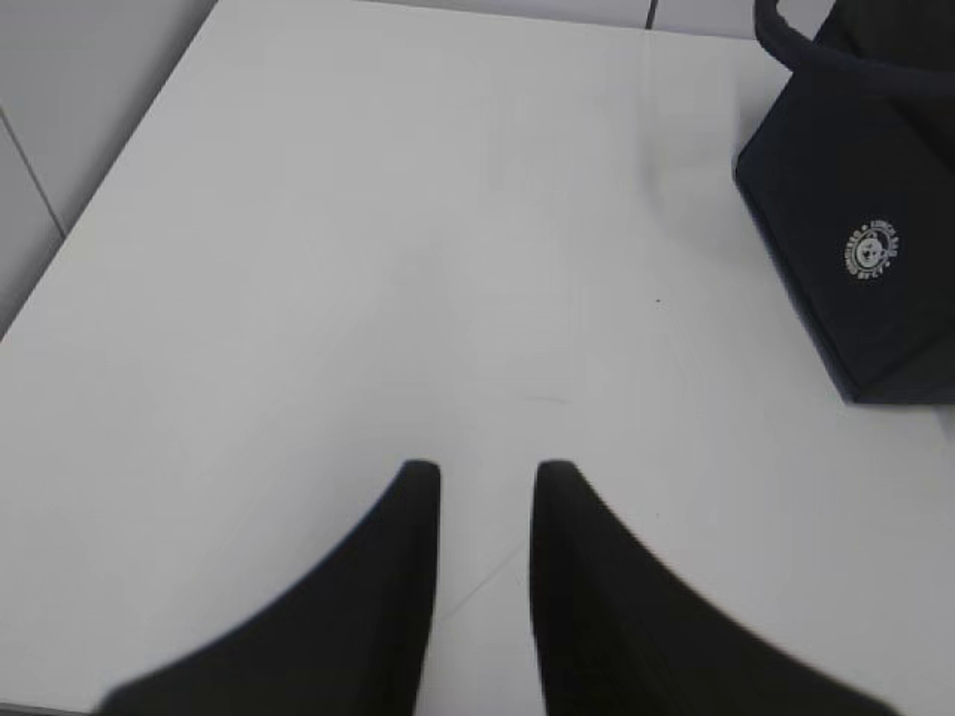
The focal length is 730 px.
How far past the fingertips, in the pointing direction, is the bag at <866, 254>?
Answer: ~29.9 centimeters
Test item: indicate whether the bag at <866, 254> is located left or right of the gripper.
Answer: right
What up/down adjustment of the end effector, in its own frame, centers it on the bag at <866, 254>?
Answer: down by 3.3 centimeters
